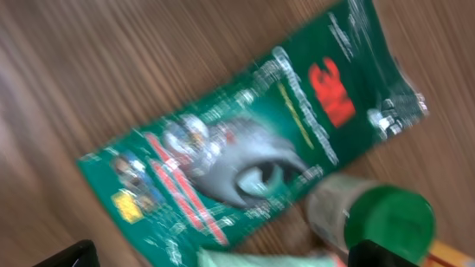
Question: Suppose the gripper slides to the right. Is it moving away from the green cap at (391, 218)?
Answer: no

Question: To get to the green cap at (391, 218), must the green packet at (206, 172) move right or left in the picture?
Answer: right

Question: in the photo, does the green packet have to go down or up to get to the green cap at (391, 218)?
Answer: down

